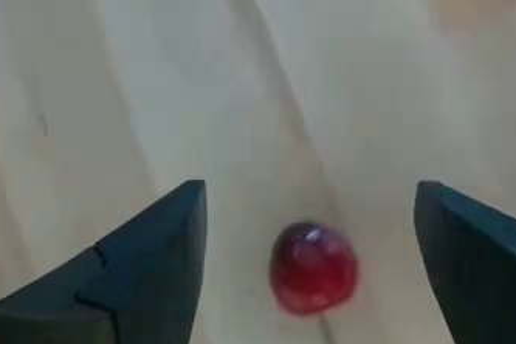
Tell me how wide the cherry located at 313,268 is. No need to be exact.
About 2 cm.
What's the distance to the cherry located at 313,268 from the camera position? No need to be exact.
About 12 cm.
